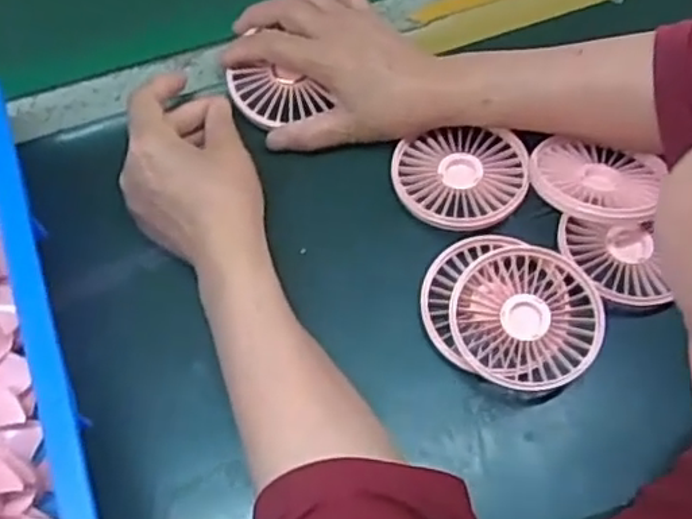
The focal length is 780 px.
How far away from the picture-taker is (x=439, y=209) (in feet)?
1.623

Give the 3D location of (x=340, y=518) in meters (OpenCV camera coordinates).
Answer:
(-0.002, 0.121, 0.364)

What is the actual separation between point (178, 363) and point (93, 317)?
0.060 metres

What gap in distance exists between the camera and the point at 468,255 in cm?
49.2

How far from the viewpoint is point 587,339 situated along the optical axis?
456 mm

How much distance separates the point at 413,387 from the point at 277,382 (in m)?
0.101

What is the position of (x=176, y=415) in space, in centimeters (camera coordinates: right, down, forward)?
(-10.0, 9.2, 46.2)

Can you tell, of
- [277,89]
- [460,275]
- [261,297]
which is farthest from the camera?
[277,89]

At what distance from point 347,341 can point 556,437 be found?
0.450ft

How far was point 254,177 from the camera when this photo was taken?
0.473 meters

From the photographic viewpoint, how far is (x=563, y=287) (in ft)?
1.547

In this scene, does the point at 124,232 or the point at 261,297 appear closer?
the point at 261,297

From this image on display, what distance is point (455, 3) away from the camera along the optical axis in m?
0.566

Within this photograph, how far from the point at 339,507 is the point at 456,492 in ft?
0.247

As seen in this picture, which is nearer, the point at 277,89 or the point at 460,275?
the point at 460,275

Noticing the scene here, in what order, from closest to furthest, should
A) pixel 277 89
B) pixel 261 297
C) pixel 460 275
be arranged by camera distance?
1. pixel 261 297
2. pixel 460 275
3. pixel 277 89

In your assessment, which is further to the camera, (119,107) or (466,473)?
(119,107)

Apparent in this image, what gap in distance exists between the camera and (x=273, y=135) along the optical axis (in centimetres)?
51.9

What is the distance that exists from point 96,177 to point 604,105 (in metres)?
0.327

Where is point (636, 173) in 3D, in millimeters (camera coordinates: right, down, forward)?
(188, -56, 499)

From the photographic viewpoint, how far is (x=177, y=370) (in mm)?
468

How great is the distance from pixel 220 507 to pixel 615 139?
331 millimetres

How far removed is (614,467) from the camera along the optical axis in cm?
44.7
